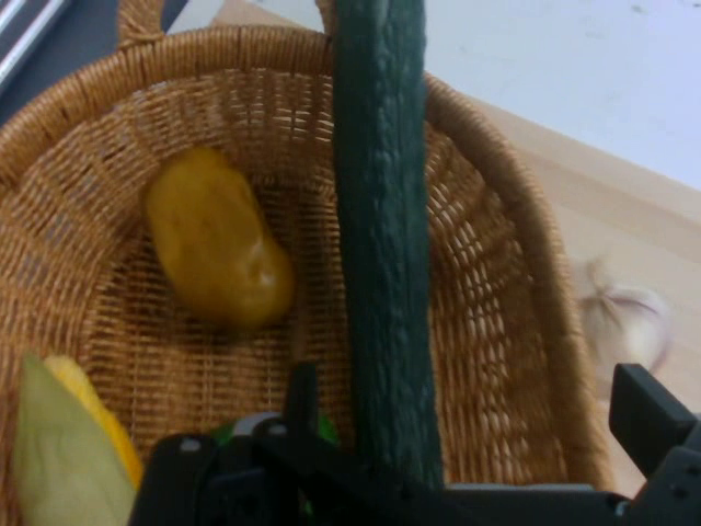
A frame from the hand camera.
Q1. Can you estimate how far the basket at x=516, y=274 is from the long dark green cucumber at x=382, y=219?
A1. 72 millimetres

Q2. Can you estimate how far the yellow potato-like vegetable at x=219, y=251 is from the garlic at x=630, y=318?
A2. 187 millimetres

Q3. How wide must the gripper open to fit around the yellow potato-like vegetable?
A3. That'd be about 50 millimetres.

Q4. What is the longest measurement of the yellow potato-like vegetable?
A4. Probably 86 millimetres.

